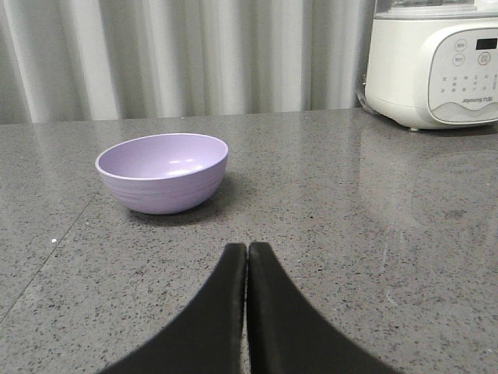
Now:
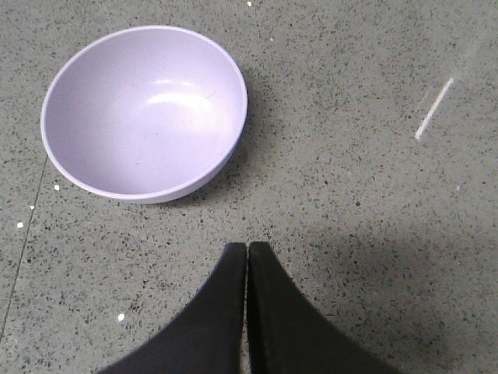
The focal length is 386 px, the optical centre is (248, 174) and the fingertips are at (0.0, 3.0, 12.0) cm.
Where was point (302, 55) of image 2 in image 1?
[266, 166]
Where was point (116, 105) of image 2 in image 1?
[142, 169]
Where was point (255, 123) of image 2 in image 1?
[235, 190]
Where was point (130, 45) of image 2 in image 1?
[159, 142]
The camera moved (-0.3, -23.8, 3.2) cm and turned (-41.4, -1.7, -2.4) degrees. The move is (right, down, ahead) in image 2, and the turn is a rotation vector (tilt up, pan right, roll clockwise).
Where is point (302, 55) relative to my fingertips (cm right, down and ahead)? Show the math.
Same point in image 1: (266, 166)
Lens distortion: small
Corrected for the turn = (266, 166) rotated by (41.4, 1.7, 2.4) degrees = (295, -180)
Shift in y = -180 - 55 = -235 px
Pixels from centre = -180 - 174 = -354 px
Depth = (focal length * move down - pixels from centre * move ahead) / shift = (386 * (-23.8) - (-354) * 3.2) / (-235) = (-9186.8 - (-1132.8)) / (-235) = -8054 / (-235) = 34.3 cm
Right of the camera = (x - centre x) * depth / focal length = (302 - 248) * 34.3 / 386 = 4.8 cm
Down from the camera = (y - centre y) * depth / focal length = (55 - 174) * 34.3 / 386 = -10.6 cm
Offset = (right, down, depth) - fingertips = (4.8, -10.6, 34.3) - (0.0, 3.0, 12.0) = (4.8, -13.6, 22.3) cm
If I closed now, would that point be between the fingertips? no
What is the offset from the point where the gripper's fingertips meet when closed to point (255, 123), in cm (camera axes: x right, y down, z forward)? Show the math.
Same point in image 1: (235, 190)
Lens distortion: small
Corrected for the turn = (235, 190) rotated by (41.4, 1.7, 2.4) degrees = (251, -139)
Shift in y = -139 - 123 = -262 px
Pixels from centre = -139 - 174 = -313 px
Depth = (focal length * move down - pixels from centre * move ahead) / shift = (386 * (-23.8) - (-313) * 3.2) / (-262) = (-9186.8 - (-1001.6)) / (-262) = -8185.2 / (-262) = 31.2 cm
Right of the camera = (x - centre x) * depth / focal length = (255 - 248) * 31.2 / 386 = 0.6 cm
Down from the camera = (y - centre y) * depth / focal length = (123 - 174) * 31.2 / 386 = -4.1 cm
Offset = (right, down, depth) - fingertips = (0.6, -4.1, 31.2) - (0.0, 3.0, 12.0) = (0.6, -7.1, 19.2) cm
If I closed now, would that point be between the fingertips? no
